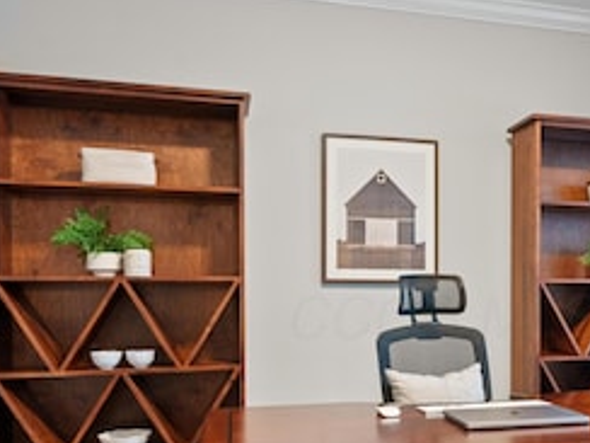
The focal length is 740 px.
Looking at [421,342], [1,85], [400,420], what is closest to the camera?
[400,420]

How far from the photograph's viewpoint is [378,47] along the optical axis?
4.19 metres

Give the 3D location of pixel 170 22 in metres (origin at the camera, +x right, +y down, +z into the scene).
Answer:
(-0.58, -0.98, 4.10)

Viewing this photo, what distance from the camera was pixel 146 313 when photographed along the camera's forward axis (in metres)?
3.51

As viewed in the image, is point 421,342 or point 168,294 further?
point 168,294

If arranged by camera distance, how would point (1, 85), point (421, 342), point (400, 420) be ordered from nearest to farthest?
1. point (400, 420)
2. point (421, 342)
3. point (1, 85)

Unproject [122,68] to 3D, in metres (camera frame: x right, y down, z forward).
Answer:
(-0.81, -0.73, 4.05)

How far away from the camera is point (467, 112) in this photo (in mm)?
4209

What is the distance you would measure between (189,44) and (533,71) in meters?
1.91

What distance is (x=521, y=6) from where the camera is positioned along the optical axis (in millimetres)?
4271

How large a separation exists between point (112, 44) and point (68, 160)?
0.64m

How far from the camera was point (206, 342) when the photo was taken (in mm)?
3832

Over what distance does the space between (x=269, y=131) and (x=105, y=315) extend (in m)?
1.24

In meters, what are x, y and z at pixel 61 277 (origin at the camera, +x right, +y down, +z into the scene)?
(-1.00, 0.27, 3.54)

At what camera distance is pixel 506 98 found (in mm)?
4253

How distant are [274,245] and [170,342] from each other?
2.35 feet

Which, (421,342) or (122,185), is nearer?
(421,342)

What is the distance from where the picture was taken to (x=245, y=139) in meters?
3.92

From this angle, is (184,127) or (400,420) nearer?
(400,420)

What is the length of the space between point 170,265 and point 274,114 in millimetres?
948

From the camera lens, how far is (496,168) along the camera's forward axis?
13.7 ft

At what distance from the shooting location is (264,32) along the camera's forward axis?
4.14 meters

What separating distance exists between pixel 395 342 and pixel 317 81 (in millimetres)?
1694
